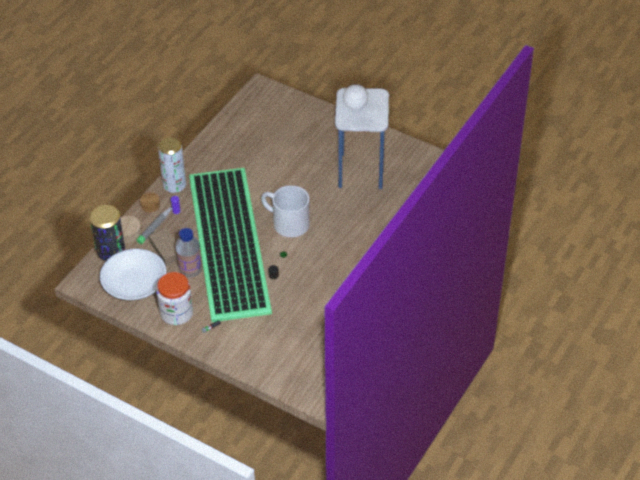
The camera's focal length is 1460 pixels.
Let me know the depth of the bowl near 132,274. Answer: 10.5 ft
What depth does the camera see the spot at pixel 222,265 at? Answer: 10.5 ft
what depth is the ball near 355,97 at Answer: 10.5 ft
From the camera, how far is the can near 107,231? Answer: 10.4 ft
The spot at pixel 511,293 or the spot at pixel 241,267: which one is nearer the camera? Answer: the spot at pixel 241,267
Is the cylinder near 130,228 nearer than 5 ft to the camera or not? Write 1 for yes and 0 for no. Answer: 0
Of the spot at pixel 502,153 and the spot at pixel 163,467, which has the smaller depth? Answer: the spot at pixel 163,467
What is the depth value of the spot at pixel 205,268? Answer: 10.5 ft
